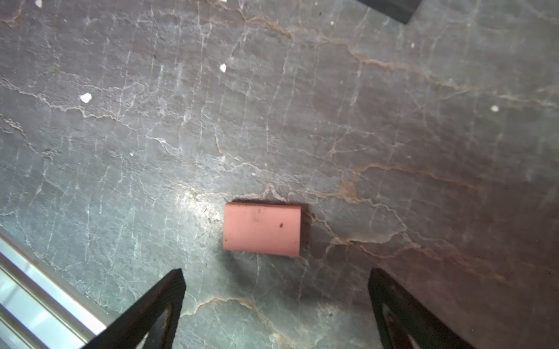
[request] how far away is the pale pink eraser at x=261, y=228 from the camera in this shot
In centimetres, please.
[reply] The camera is 11.0 cm from the pale pink eraser at x=261, y=228.
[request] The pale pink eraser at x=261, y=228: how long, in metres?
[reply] That's around 0.043 m.
